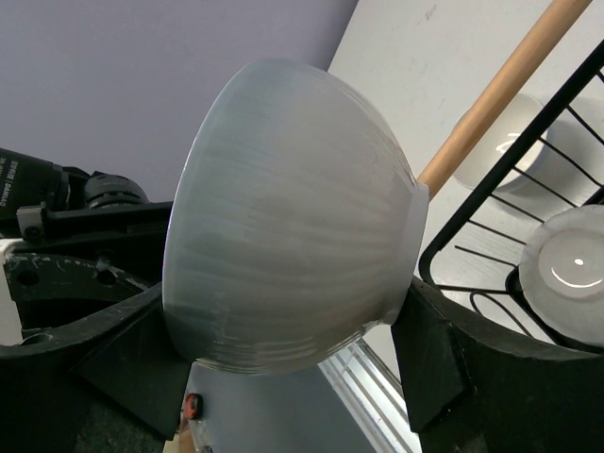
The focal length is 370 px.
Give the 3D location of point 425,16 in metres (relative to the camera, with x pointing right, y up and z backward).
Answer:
(0.202, 0.364, -0.642)

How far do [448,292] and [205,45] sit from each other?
2.227 ft

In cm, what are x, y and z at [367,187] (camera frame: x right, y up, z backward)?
(1.6, 1.0, -10.1)

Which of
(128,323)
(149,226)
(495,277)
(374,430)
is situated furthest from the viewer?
(374,430)

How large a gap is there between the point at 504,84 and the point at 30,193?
0.304 metres

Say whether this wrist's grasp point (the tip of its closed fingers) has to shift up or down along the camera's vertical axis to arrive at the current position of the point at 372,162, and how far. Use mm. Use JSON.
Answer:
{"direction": "up", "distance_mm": 36}

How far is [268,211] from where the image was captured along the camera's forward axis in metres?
0.091

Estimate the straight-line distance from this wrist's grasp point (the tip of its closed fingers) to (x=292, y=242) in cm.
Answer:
5.9

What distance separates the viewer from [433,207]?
21.09 inches

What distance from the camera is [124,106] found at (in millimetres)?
756

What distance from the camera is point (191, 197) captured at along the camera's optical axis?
0.294 ft

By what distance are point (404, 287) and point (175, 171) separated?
83.2 centimetres

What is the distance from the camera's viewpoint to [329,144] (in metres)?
0.097

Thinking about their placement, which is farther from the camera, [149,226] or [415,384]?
[149,226]

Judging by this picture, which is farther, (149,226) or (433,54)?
(433,54)

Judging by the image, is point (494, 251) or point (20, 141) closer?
point (494, 251)

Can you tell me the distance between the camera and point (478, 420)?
2.69 inches

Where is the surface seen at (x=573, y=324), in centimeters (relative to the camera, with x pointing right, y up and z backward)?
(20.1, -7.6, -27.9)

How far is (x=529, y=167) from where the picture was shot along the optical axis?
387 millimetres

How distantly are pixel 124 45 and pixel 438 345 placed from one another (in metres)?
0.826

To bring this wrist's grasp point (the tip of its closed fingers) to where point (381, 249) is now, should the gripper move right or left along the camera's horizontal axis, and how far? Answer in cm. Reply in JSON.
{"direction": "right", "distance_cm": 2.5}

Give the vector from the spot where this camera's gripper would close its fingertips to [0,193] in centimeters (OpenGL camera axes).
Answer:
(-17.4, 3.6, -6.4)

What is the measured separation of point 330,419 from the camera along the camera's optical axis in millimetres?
600

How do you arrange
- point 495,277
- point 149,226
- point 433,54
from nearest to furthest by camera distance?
point 149,226
point 495,277
point 433,54

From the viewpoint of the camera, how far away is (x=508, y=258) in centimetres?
43.5

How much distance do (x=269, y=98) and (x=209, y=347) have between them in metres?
0.069

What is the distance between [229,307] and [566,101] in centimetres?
27.2
